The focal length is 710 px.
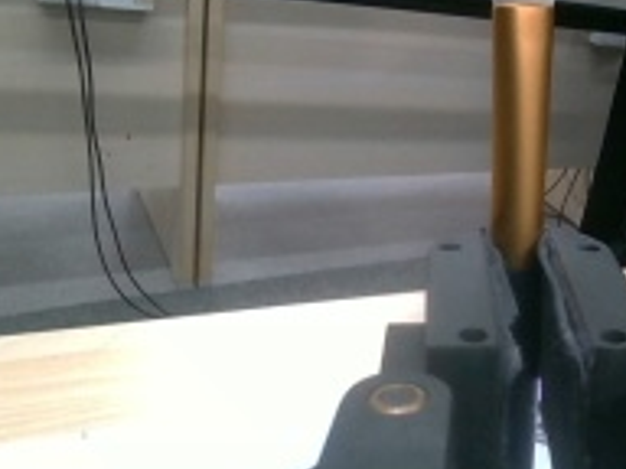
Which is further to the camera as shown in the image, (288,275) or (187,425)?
(288,275)

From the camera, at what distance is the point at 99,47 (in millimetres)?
1296

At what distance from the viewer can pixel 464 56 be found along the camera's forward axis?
5.237ft

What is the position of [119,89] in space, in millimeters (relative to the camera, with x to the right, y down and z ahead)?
(-335, -258, 1347)

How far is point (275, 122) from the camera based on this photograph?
1.512 m

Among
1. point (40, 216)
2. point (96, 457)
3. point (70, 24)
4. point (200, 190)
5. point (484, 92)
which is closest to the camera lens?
point (96, 457)

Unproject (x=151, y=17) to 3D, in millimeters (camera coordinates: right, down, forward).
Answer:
(-271, -376, 1304)

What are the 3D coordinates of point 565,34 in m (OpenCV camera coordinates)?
(0.621, -0.496, 1.667)

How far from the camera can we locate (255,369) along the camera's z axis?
371 millimetres

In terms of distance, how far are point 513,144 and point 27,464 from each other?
244 mm

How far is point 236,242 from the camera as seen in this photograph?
1784 mm

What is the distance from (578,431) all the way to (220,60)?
1385mm

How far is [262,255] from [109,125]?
53.4 cm

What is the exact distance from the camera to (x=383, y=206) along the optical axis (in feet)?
6.534

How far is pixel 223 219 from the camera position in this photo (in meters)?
1.825

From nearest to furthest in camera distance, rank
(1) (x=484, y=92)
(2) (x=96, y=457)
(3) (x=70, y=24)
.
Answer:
1. (2) (x=96, y=457)
2. (3) (x=70, y=24)
3. (1) (x=484, y=92)

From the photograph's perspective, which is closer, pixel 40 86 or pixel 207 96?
pixel 40 86

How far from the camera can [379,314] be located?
420 mm

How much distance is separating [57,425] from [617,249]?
54.99 inches

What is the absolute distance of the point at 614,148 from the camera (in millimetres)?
1343

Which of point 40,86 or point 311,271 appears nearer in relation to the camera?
point 40,86

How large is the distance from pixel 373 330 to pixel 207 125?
3.606 feet

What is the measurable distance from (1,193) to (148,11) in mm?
416
